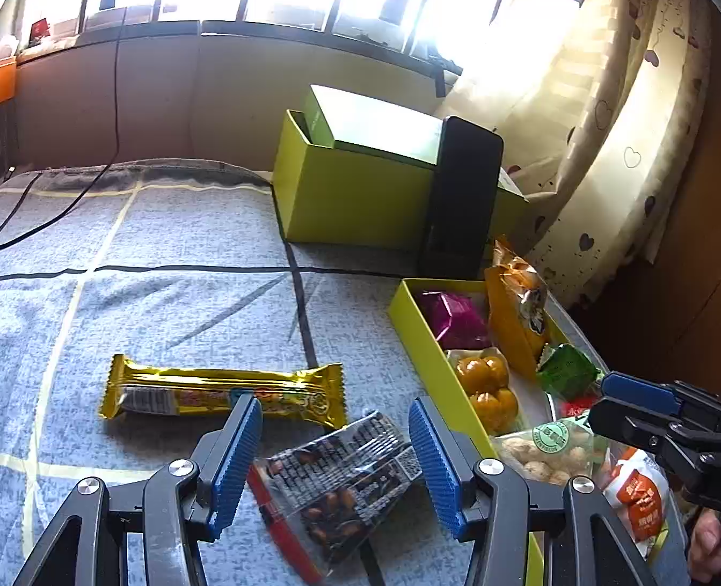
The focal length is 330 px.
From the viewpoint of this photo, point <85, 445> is 108 millimeters away.
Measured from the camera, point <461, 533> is 60 millimeters away.
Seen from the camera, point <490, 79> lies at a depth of 429 millimeters.
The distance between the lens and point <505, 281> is 229 millimeters.
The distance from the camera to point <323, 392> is 170 millimeters.
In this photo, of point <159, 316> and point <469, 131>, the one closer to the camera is point <159, 316>.
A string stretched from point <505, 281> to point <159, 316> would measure 244 millimeters.
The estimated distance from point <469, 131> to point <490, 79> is 273 millimeters.
